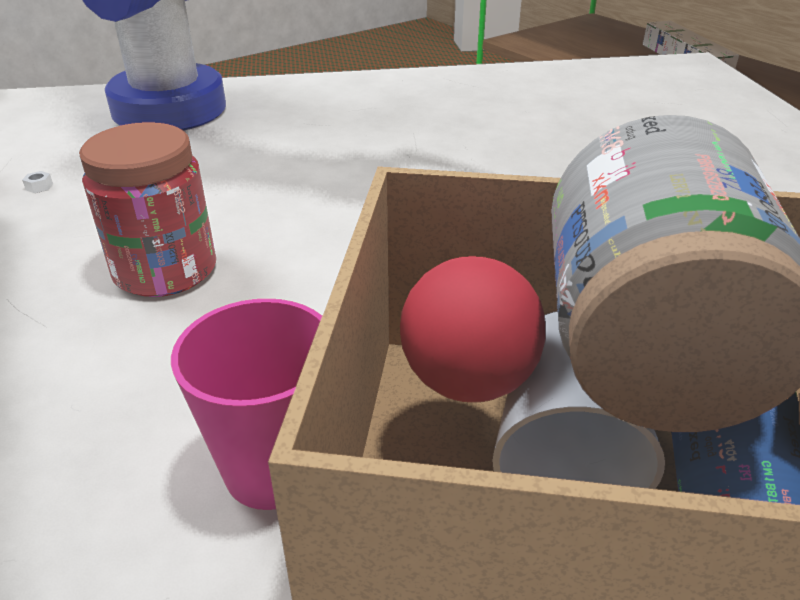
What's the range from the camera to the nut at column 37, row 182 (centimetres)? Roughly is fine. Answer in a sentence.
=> Its depth is about 59 cm.
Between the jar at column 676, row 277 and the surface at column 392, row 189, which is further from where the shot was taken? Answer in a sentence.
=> The surface at column 392, row 189 is deeper.
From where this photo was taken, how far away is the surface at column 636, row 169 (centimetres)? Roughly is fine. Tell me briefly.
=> 26 cm, roughly.
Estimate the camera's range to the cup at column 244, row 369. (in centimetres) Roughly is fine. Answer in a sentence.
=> The depth is 35 cm.
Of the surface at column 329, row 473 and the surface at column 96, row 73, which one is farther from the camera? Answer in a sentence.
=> My answer is the surface at column 96, row 73.
